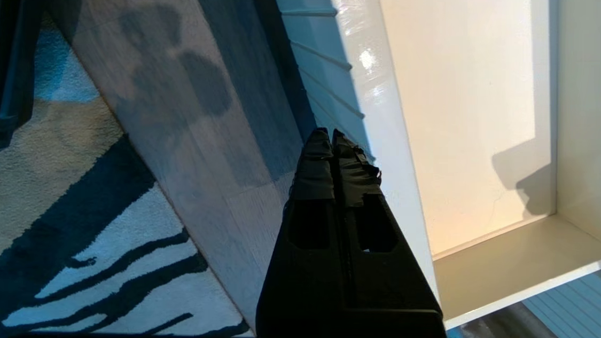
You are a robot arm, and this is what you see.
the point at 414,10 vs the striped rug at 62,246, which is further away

the striped rug at 62,246

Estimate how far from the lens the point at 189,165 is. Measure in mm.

546 mm

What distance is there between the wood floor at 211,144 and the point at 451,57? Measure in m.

0.394 m

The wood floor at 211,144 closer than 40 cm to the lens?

nope

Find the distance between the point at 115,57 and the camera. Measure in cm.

46.6 cm

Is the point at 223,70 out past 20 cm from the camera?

yep

